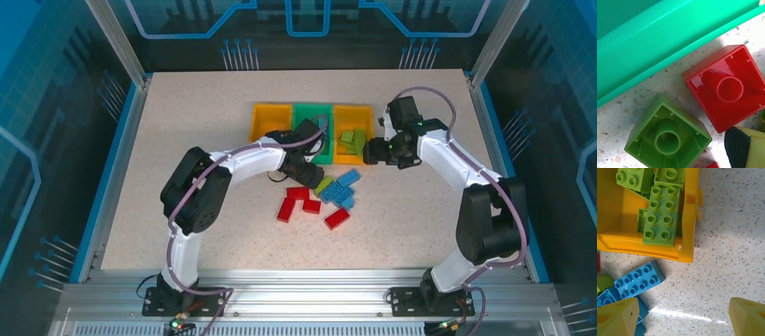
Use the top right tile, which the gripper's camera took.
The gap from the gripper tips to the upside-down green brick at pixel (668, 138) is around 1 cm.
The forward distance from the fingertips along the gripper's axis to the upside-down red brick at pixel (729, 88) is 1 cm.
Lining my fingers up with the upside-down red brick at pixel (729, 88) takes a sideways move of 4 cm to the right.
